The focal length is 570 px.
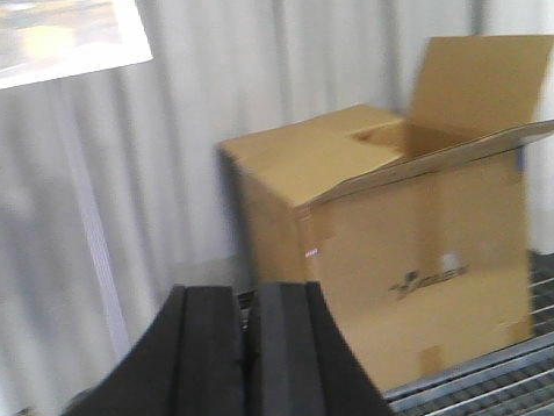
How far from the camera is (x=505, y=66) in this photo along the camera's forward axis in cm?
125.7

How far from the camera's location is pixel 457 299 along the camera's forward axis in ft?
4.028

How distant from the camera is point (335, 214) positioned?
1.075 m

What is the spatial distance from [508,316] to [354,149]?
1.617ft

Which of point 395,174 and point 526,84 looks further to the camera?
point 526,84

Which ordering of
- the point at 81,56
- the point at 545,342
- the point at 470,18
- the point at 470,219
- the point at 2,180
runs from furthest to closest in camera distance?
the point at 470,18
the point at 2,180
the point at 545,342
the point at 470,219
the point at 81,56

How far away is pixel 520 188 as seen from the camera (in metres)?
1.191

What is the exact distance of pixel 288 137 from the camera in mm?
1525

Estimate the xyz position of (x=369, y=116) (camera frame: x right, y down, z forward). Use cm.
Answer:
(26.4, -26.0, 163.9)

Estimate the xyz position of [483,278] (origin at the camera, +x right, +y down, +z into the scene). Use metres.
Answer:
(0.428, 0.145, 1.237)

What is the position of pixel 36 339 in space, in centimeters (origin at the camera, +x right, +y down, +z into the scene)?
(-64.5, 35.3, 153.7)

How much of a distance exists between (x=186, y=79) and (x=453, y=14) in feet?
2.547

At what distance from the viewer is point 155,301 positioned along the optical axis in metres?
1.585

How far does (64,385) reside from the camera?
5.349 feet

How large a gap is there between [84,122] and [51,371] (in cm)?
70.4

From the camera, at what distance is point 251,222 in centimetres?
149.3

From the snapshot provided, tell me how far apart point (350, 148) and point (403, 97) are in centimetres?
54.5

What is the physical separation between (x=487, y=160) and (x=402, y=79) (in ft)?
1.912

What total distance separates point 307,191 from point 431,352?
452 mm

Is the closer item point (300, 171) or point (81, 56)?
point (81, 56)

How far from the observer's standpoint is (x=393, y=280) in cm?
116.2

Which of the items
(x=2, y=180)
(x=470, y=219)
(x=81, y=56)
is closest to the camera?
(x=81, y=56)

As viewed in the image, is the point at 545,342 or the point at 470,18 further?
the point at 470,18
